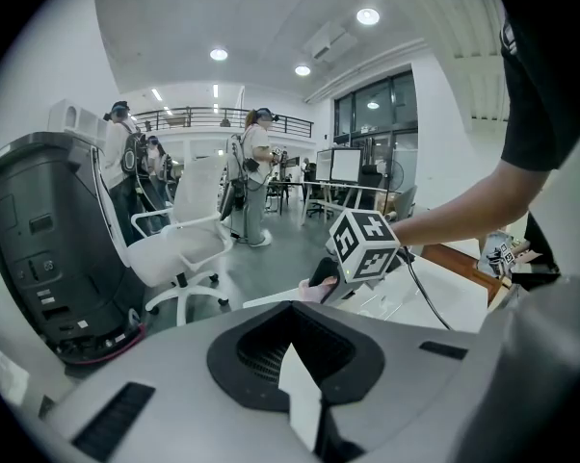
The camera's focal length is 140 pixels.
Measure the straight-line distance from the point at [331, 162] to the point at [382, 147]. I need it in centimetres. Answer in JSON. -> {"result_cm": 364}
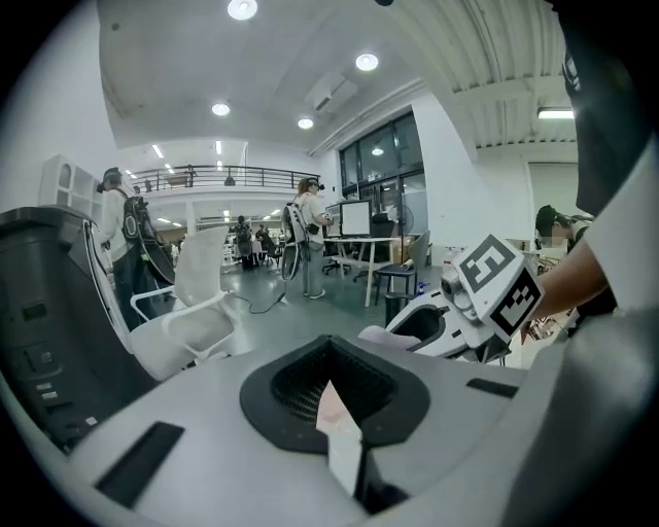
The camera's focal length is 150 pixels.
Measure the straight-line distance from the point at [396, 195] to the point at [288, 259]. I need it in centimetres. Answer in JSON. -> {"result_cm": 422}
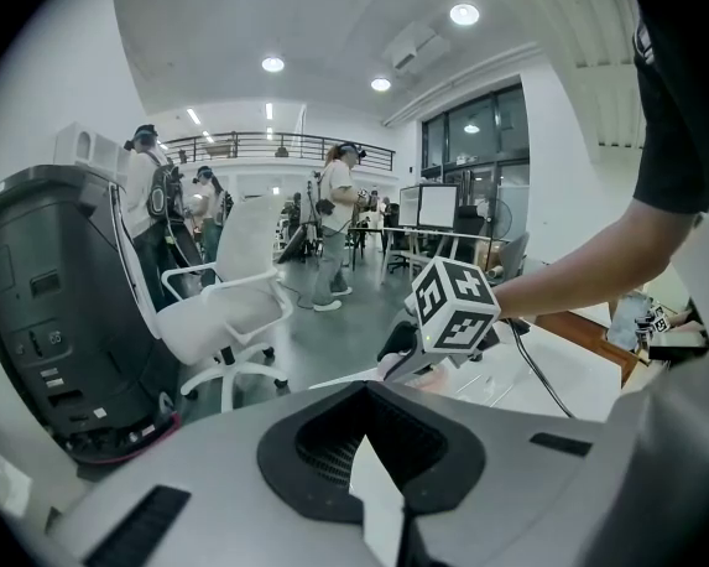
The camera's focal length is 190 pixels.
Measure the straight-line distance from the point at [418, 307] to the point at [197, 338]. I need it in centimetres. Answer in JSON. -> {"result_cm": 63}
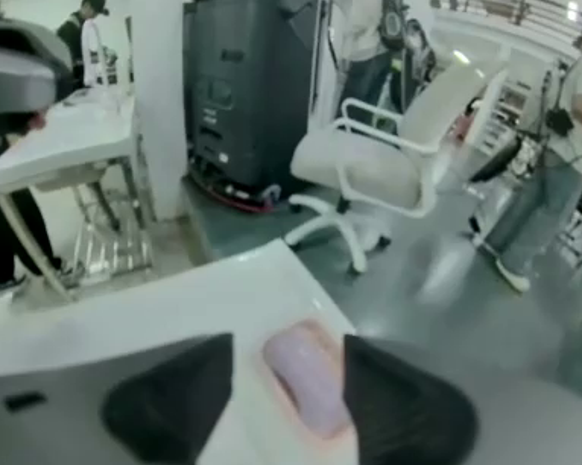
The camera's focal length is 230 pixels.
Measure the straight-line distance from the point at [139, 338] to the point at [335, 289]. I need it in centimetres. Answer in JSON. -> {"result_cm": 79}
